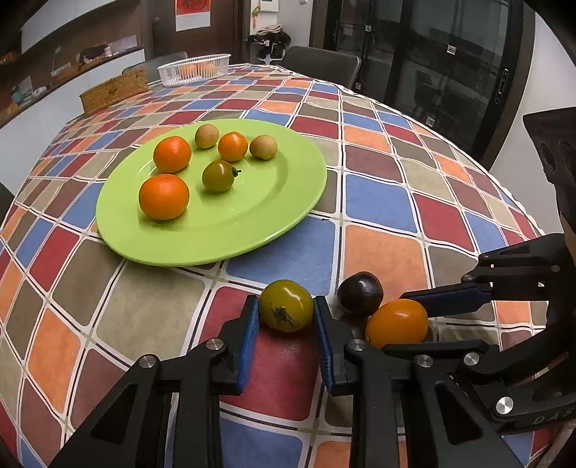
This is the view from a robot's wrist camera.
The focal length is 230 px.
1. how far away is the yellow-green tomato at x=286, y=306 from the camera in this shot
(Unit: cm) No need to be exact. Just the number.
11
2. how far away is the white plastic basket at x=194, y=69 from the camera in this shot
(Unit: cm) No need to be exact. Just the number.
52
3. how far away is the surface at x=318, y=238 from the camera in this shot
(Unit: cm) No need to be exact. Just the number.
17
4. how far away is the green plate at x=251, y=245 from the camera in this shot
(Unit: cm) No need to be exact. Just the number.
13
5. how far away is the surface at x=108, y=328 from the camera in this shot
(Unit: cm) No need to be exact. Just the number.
11
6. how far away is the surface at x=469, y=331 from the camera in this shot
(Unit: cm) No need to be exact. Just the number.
12
